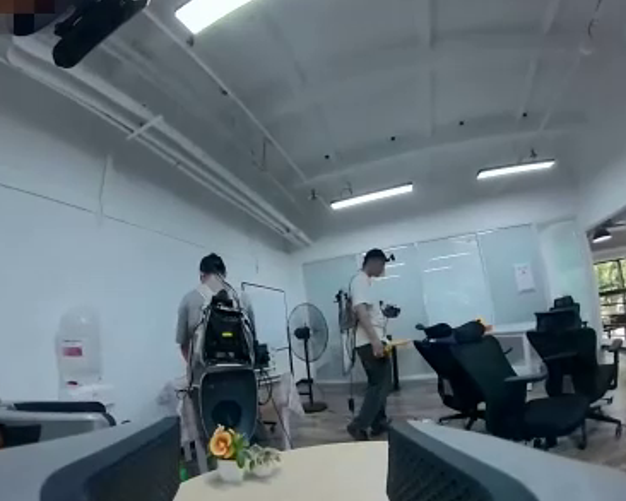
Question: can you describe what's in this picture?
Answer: two people wearing backpacks stand in a white-walled office with desk chairs, a standing fan and a round table with small potted flowers in front.

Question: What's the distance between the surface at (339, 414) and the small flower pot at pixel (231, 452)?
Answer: 2.71 m

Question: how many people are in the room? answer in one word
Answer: two

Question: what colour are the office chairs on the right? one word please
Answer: black

